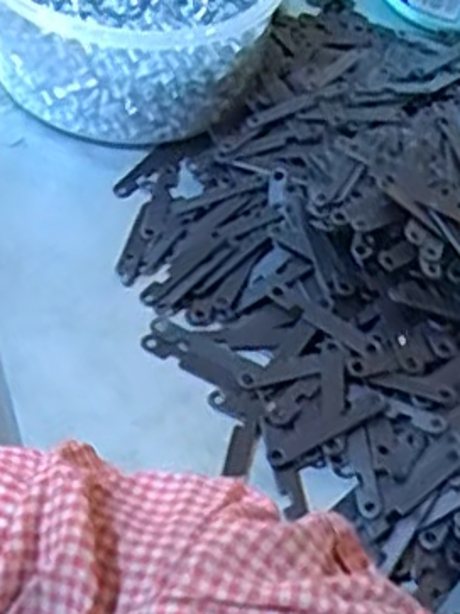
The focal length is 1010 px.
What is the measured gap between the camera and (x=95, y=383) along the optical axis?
397 mm

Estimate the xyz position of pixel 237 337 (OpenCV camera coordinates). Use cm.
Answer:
(0.3, 1.3, 42.1)

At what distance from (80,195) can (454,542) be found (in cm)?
23.0

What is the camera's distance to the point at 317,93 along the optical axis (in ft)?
1.630

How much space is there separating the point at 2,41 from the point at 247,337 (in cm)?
20.0

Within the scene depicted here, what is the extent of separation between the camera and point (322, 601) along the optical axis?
24.9cm

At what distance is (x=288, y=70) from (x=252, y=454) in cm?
24.1

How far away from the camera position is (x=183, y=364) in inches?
16.06

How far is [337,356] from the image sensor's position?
407mm

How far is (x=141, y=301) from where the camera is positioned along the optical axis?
1.401ft

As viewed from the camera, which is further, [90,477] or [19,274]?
[19,274]

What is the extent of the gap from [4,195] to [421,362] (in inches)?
8.06

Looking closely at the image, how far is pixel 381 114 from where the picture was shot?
0.484m

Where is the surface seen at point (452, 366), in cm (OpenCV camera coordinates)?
(8.8, 2.4, 40.5)

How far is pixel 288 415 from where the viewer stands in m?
0.392

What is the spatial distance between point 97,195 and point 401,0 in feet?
0.791

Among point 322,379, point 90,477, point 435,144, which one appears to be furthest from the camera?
point 435,144

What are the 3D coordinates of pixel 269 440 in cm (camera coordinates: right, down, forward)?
(1.5, 5.1, 38.4)

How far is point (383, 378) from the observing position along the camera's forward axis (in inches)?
15.79

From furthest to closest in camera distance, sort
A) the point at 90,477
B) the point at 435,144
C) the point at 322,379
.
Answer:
the point at 435,144, the point at 322,379, the point at 90,477

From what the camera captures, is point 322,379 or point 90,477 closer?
point 90,477

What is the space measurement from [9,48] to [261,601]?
1.095 ft
